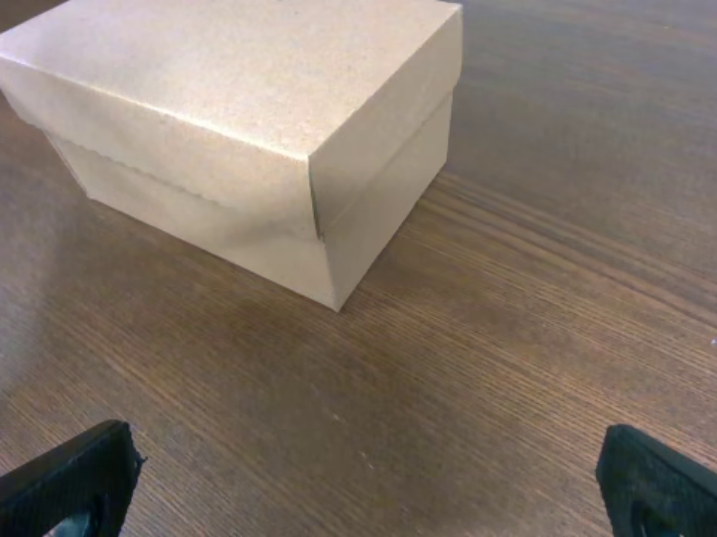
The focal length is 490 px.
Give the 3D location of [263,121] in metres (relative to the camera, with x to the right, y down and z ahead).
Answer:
(-0.035, -0.055, 0.182)

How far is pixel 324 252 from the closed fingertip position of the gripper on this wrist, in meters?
0.12

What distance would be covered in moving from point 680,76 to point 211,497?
0.42 m

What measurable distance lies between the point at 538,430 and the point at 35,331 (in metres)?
0.25

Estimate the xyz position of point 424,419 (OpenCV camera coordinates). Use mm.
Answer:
(29, 67, 212)

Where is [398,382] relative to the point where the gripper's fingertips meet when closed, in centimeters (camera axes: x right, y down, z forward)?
(1.7, 1.8, 12.9)

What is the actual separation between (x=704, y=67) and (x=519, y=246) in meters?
0.25

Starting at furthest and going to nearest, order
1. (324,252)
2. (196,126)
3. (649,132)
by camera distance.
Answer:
(649,132) > (324,252) > (196,126)

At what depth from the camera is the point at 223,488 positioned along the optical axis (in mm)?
201

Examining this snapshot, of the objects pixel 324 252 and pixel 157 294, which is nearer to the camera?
pixel 324 252

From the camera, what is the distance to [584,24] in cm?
42.2

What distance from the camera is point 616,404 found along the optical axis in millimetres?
210

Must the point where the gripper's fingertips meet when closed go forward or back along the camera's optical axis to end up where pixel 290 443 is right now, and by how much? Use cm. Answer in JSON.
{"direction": "forward", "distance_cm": 11.5}

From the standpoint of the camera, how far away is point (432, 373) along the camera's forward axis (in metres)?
0.23

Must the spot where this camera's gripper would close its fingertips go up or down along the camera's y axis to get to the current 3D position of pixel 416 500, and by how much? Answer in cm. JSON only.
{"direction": "down", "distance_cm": 5.8}

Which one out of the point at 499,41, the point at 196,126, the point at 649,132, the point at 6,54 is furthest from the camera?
the point at 499,41

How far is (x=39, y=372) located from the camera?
0.24 metres

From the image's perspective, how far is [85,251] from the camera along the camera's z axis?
29.0 centimetres

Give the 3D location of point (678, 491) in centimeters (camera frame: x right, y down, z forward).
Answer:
(4.8, 3.3, 7.0)

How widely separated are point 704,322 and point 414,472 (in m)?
0.16

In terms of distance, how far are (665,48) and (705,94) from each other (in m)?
0.07

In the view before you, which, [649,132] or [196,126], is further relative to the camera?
[649,132]

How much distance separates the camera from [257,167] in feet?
0.60

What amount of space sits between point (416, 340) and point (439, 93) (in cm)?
12.9

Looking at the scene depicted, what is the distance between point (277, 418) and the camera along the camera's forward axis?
21.8 cm

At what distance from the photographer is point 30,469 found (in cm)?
7.2

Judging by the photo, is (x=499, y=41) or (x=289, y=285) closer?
(x=289, y=285)
